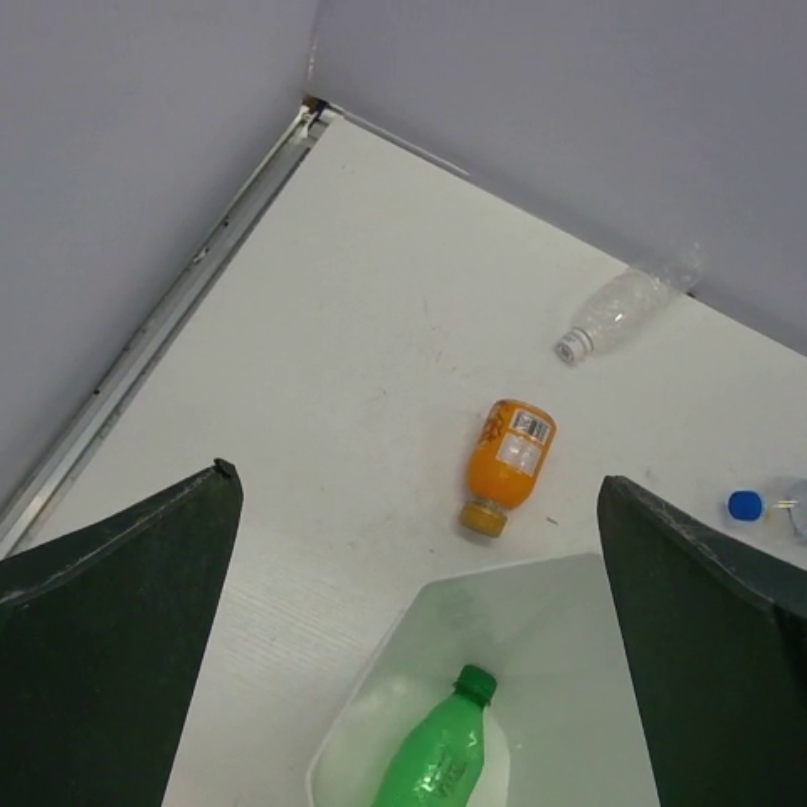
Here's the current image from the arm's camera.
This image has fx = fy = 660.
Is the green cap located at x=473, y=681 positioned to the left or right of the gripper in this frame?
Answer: Horizontally, the green cap located at x=473, y=681 is offset from the gripper to the right.
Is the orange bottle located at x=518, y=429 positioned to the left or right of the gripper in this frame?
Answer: Horizontally, the orange bottle located at x=518, y=429 is offset from the gripper to the right.
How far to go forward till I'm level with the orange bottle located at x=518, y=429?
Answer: Projected onto the approach axis, the distance from the fingertips to the orange bottle located at x=518, y=429 comes to 27.5 cm.
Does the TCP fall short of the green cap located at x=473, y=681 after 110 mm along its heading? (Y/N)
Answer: N
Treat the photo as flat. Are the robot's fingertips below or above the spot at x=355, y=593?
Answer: The robot's fingertips appear above the spot at x=355, y=593 in the photo.
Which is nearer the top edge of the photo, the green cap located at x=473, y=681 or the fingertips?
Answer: The fingertips are nearer the top of the photo than the green cap located at x=473, y=681.
